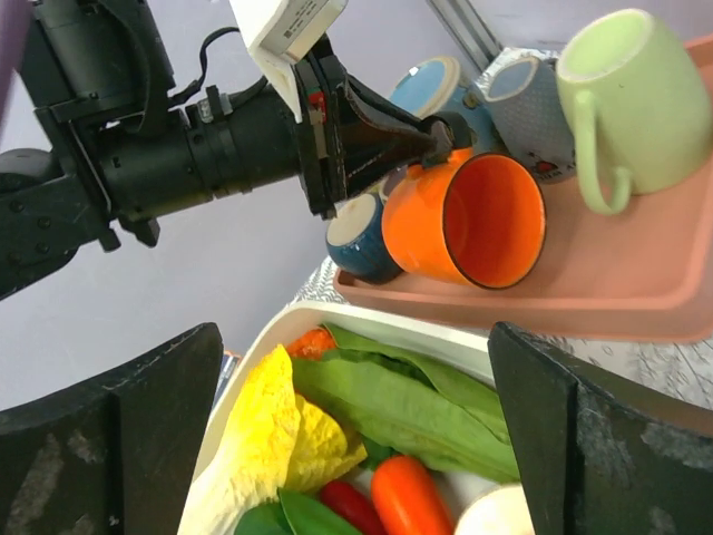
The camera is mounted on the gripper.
does the tool need to go right to center on the pink tray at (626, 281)
(Y/N)
=> Y
Looking down the gripper's axis, how far ahead of the tips is the orange mug in inches?
=> 8
Tell me the sideways distance I'd have to cover to line up with the orange mug. Measure in inches. Use signs: + is right.
=> 3
With 2 inches more along my pointing direction, would I still be short of the pink tray? (Y/N)
=> Y
